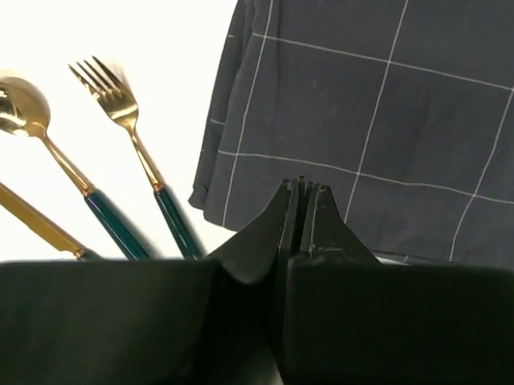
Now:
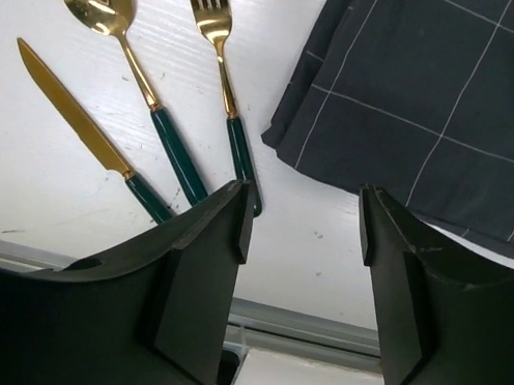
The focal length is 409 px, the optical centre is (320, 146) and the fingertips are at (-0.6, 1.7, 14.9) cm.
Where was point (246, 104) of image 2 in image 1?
[169, 175]
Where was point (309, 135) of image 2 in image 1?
[228, 194]
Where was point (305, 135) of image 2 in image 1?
[225, 194]
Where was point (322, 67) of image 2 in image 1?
[225, 133]
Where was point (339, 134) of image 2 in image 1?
[257, 187]
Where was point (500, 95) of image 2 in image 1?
[408, 127]
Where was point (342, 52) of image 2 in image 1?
[240, 115]
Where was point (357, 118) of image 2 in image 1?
[271, 170]
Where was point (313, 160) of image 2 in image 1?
[238, 217]
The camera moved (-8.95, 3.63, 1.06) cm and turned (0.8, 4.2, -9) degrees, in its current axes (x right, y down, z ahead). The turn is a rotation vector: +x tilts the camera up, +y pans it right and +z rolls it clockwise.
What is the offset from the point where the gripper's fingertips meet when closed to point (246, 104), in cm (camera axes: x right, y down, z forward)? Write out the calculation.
Match in image 1: (169, 175)
Lens distortion: small
Without the rotation = (169, 175) rotated by (-0.8, -4.2, 9) degrees = (131, 155)
Shift in x = 131 - 246 = -115 px
Pixels from centre = 131 - 320 = -189 px
Depth = (focal length * move right - pixels from centre * move ahead) / shift = (409 * (-8.95) - (-189) * 1.06) / (-115) = (-3660.55 - (-200.34)) / (-115) = -3460.21 / (-115) = 30.1 cm
Right of the camera = (x - centre x) * depth / focal length = (246 - 320) * 30.1 / 409 = -5.4 cm
Down from the camera = (y - centre y) * depth / focal length = (104 - 146) * 30.1 / 409 = -3.1 cm
From the fingertips = (right, down, depth) - fingertips = (-5.4, -3.1, 30.1) - (-0.6, 1.7, 14.9) = (-4.8, -4.8, 15.2) cm
Between the fingers? no
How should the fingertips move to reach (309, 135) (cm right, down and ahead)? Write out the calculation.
Match in image 1: (228, 194)
Lens distortion: small
Without the rotation = (228, 194) rotated by (-0.8, -4.2, 9) degrees = (189, 183)
Shift in x = 189 - 309 = -120 px
Pixels from centre = 189 - 320 = -131 px
Depth = (focal length * move right - pixels from centre * move ahead) / shift = (409 * (-8.95) - (-131) * 1.06) / (-120) = (-3660.55 - (-138.86)) / (-120) = -3521.69 / (-120) = 29.3 cm
Right of the camera = (x - centre x) * depth / focal length = (309 - 320) * 29.3 / 409 = -0.8 cm
Down from the camera = (y - centre y) * depth / focal length = (135 - 146) * 29.3 / 409 = -0.8 cm
From the fingertips = (right, down, depth) - fingertips = (-0.8, -0.8, 29.3) - (-0.6, 1.7, 14.9) = (-0.2, -2.5, 14.4) cm
Between the fingers? no
